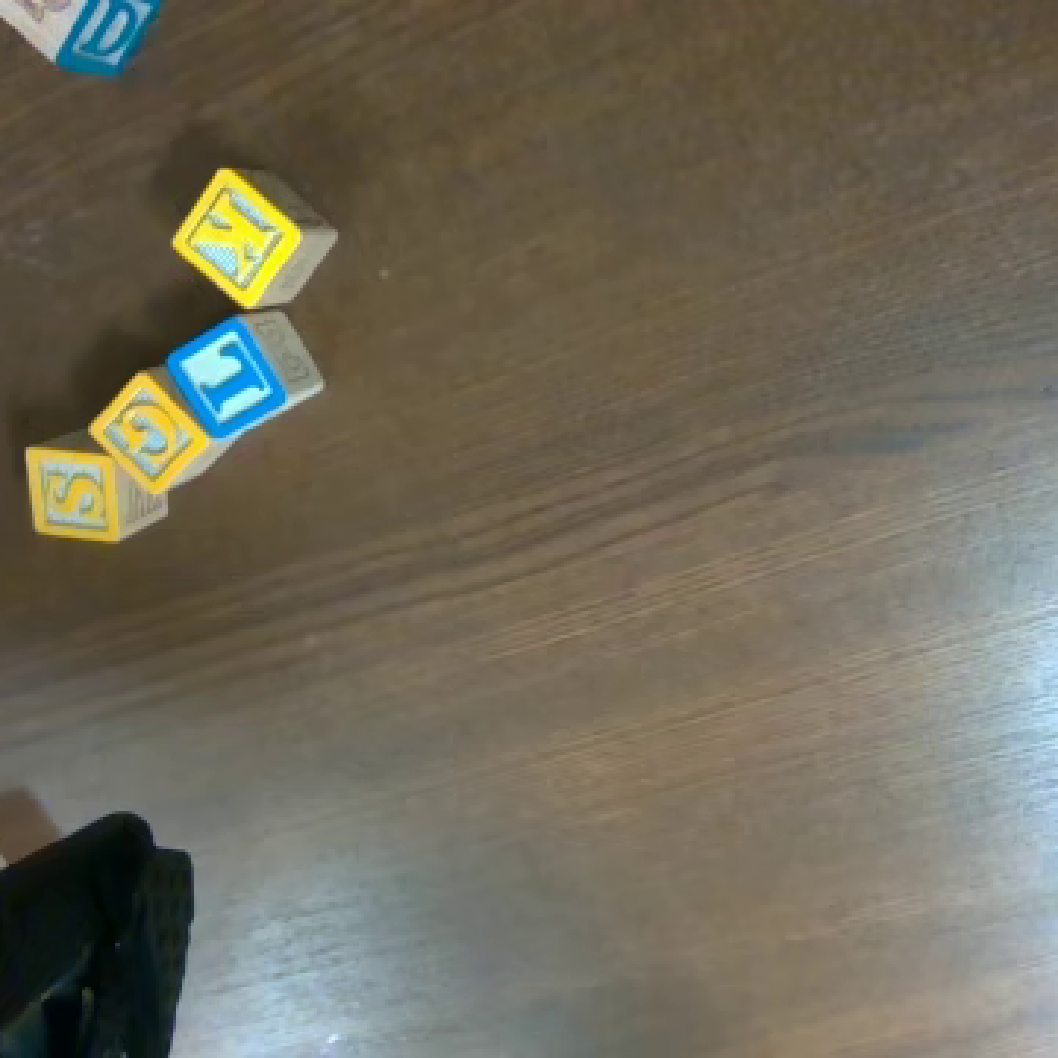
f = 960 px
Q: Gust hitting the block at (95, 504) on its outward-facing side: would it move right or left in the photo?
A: Right
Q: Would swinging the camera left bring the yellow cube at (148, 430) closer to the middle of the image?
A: Yes
